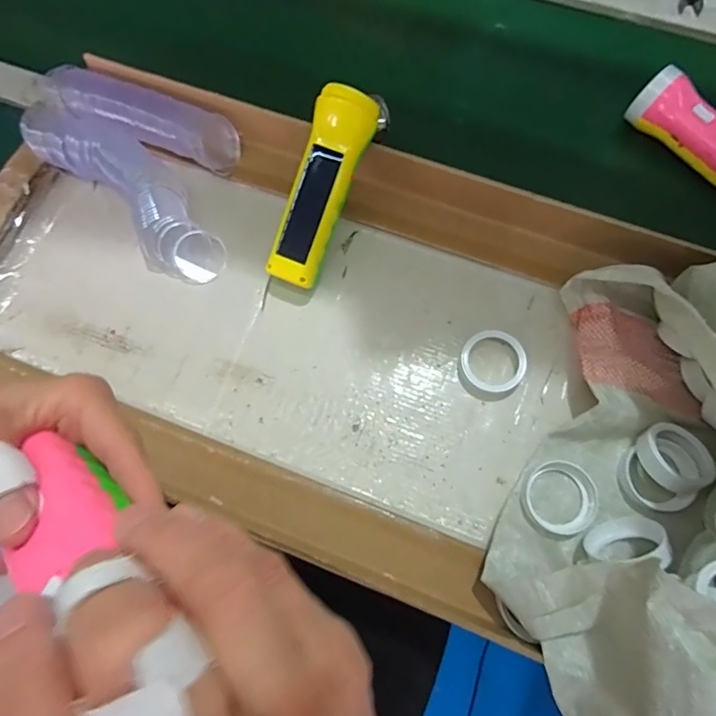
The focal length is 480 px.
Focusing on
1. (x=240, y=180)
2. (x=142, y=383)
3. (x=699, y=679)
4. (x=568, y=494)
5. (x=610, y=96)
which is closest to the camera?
(x=699, y=679)

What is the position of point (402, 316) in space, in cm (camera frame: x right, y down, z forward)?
(3.9, -3.7, 42.5)

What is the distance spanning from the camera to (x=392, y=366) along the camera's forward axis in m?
0.411

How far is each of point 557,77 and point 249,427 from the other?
499 millimetres

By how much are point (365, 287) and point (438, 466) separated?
169 mm

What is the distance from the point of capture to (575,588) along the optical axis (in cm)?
28.8

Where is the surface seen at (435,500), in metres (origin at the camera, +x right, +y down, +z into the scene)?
(0.061, 0.113, 0.375)

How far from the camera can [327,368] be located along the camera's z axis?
1.353 ft

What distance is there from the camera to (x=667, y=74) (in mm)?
454

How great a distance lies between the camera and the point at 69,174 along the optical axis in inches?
18.79

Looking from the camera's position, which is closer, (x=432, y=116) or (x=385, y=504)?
(x=385, y=504)

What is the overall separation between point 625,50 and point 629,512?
49.8cm

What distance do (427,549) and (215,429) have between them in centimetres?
19.6

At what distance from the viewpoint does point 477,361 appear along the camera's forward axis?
1.323 feet

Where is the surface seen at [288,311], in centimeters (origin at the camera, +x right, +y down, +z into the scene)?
(-6.2, -4.1, 43.1)

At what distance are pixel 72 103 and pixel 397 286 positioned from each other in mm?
356

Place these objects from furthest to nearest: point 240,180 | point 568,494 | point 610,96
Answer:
point 610,96 > point 240,180 > point 568,494

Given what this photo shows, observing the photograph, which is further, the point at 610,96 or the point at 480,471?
the point at 610,96

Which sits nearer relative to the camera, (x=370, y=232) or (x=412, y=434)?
(x=412, y=434)

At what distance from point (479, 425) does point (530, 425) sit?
0.041 metres

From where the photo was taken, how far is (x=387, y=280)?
1.429ft

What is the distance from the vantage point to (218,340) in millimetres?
428

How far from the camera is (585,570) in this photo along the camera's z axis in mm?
289
